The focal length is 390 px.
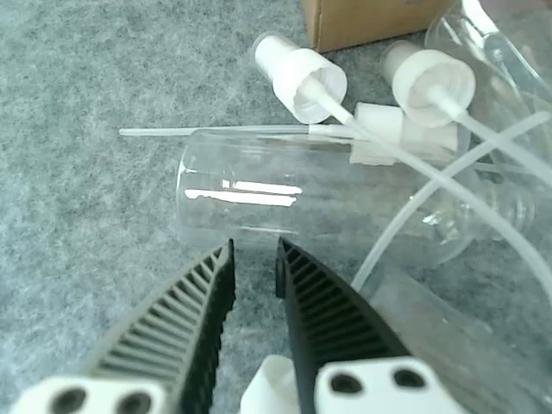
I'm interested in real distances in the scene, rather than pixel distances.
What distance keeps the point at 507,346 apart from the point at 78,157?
17.4 cm

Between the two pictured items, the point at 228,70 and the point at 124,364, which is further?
the point at 228,70

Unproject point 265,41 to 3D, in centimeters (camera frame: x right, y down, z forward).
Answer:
(-0.4, -6.5, 14.8)

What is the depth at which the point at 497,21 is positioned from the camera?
145mm

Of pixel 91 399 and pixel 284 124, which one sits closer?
pixel 91 399

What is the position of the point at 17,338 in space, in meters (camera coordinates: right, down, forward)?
(-0.098, 0.048, 0.148)

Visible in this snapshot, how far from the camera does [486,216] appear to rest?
13.2 centimetres

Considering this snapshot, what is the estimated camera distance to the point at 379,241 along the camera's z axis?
134mm

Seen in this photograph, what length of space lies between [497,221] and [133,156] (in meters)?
0.138

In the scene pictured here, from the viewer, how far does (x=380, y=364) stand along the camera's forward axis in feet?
0.258

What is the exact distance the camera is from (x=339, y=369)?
0.253ft

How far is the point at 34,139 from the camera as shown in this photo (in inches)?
6.44

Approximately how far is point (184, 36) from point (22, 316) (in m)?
0.130

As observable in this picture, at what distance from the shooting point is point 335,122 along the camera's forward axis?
143 mm

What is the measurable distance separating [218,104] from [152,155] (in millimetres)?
34

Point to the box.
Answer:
[362, 21]

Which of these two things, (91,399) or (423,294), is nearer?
(91,399)

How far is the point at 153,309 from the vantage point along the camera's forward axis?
98 millimetres
